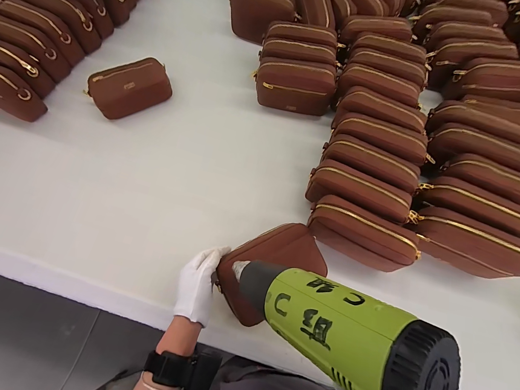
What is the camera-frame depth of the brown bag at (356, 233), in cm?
47.1
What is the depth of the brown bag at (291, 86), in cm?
63.5
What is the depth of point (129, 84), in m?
0.628
